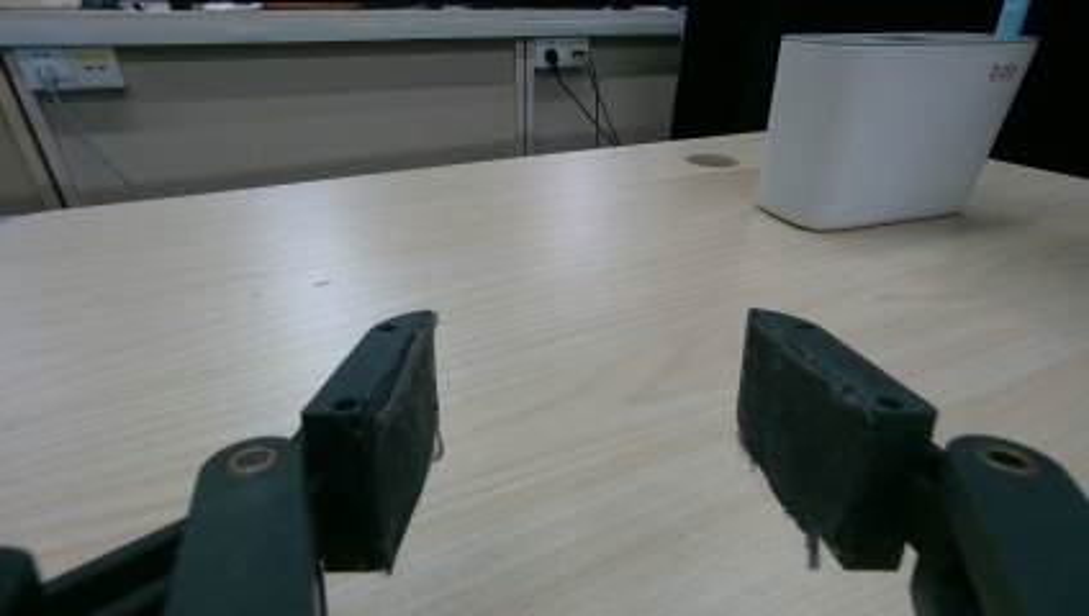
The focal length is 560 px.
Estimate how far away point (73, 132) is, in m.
1.23
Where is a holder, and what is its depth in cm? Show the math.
Position in the image: (884, 132)
Edges: (766, 132), (997, 132)
Size in the image = 997 - 766 = 231 px
Actual size ≈ 14.7 cm
Depth = focal length · actual size / size in the image = 560 · 14.7 / 231 = 35.6 cm
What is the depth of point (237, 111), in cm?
135.2
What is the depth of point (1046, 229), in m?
0.38
